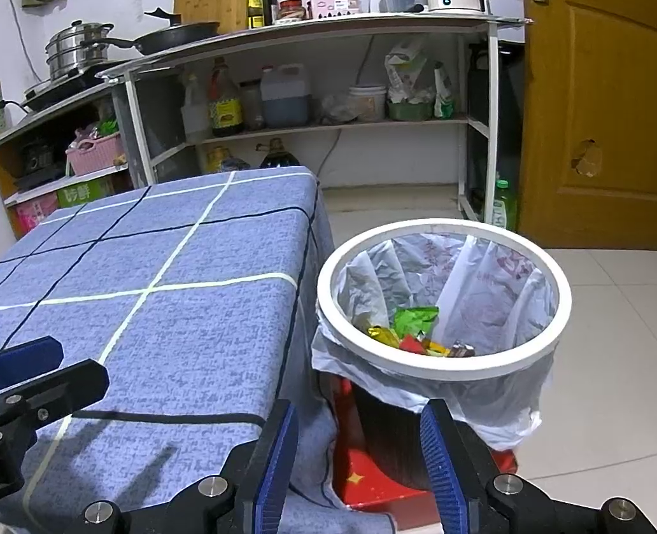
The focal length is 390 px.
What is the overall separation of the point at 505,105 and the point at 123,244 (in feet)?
3.804

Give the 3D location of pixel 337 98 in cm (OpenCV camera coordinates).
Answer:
(2.3, -55.3, 120.0)

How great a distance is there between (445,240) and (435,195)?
111.1 centimetres

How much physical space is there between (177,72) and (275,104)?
16.01 inches

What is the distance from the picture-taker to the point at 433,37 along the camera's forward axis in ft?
3.776

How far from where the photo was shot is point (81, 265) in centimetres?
43.5

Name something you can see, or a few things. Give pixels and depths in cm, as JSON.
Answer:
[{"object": "table", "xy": [155, 332], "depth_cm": 29.2}, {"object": "bin", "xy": [549, 275], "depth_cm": 34.5}]

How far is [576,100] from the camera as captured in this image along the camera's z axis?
908 millimetres

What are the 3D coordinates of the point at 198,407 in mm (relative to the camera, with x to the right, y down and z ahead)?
(-81, 84, 221)

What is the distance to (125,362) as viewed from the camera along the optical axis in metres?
0.263

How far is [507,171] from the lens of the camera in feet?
3.660

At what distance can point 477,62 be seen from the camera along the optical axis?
1129 millimetres

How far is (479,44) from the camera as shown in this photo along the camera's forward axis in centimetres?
113.7

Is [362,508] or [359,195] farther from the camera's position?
[359,195]

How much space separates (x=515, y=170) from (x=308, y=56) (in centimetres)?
80.1

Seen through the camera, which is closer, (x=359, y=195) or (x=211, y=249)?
(x=211, y=249)

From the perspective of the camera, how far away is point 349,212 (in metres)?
1.528

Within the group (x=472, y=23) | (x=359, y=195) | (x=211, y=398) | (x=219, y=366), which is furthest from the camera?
(x=359, y=195)
